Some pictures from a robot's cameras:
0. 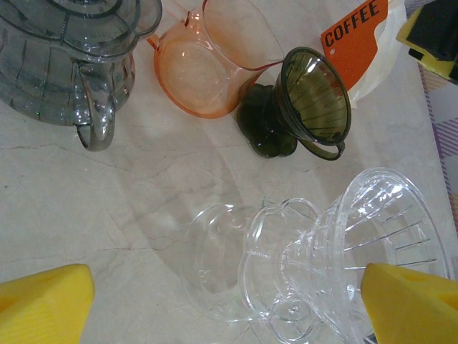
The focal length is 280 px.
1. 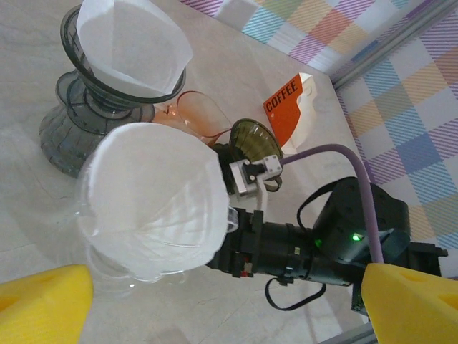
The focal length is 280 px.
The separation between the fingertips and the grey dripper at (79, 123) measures 236 mm.
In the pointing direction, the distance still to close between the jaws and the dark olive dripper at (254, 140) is 379 mm.
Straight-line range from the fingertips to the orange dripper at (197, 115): 407 mm.
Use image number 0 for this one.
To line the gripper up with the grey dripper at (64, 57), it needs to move 94 mm to the left.
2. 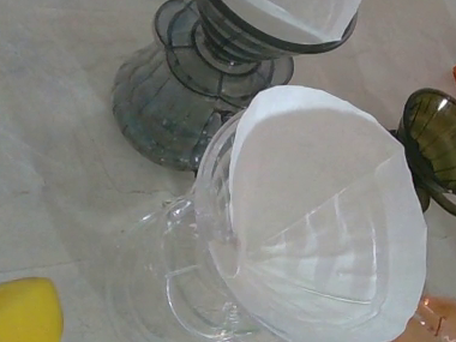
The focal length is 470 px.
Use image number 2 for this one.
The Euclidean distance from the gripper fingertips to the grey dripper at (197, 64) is 221 mm.
